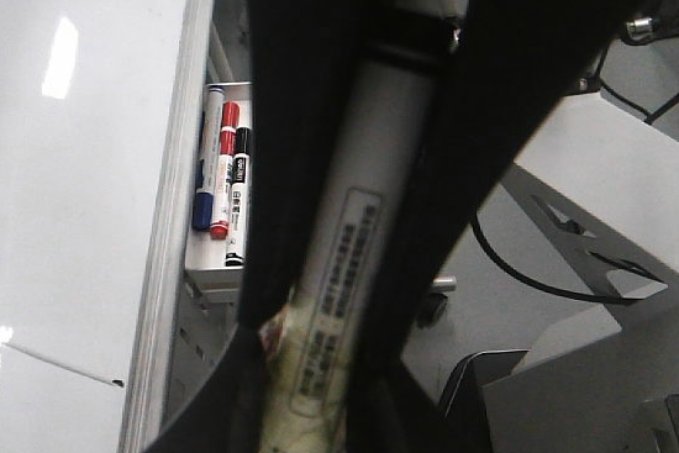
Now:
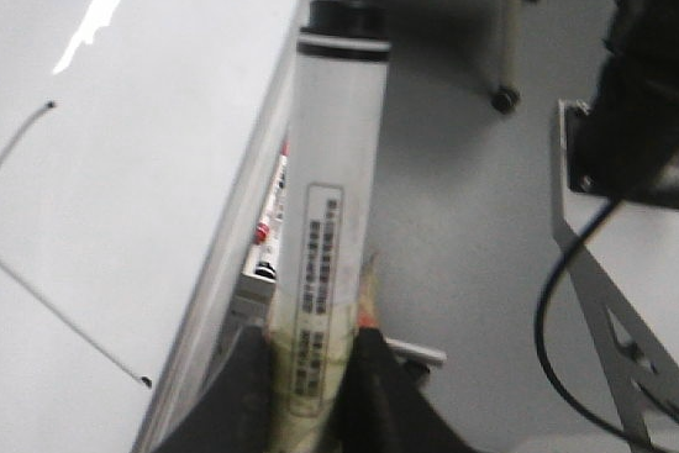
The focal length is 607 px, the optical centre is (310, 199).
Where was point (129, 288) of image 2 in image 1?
[82, 313]
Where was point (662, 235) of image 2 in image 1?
[567, 121]
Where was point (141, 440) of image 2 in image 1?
[125, 430]
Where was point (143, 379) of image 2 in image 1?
[115, 381]
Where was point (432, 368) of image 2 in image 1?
[448, 293]
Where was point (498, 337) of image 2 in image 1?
[501, 246]
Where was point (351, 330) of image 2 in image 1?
moved
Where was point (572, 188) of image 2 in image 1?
hidden
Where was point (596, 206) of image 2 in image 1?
hidden
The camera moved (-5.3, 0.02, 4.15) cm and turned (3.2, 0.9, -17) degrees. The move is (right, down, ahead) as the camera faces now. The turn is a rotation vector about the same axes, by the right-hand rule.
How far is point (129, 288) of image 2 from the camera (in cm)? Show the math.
Same point in image 1: (82, 313)
Lens distortion: small
Without the rotation = (82, 313) rotated by (-3.2, -0.9, 17) degrees = (40, 274)
Shift in x = 40 - 129 = -89 px
Pixels from centre = 40 - 310 = -270 px
Depth = (focal length * move right - pixels from centre * move ahead) / shift = (607 * (-5.3) - (-270) * 4.15) / (-89) = (-3217.1 - (-1120.5)) / (-89) = -2096.6 / (-89) = 23.6 cm
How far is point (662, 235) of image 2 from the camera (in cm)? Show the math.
Same point in image 1: (567, 121)
Lens distortion: small
Without the rotation = (567, 121) rotated by (-3.2, -0.9, 17) degrees = (562, 231)
Shift in x = 562 - 662 = -100 px
Pixels from centre = 562 - 310 = 252 px
Depth = (focal length * move right - pixels from centre * move ahead) / shift = (607 * (-5.3) - 252 * 4.15) / (-100) = (-3217.1 - 1045.8) / (-100) = -4262.9 / (-100) = 42.6 cm
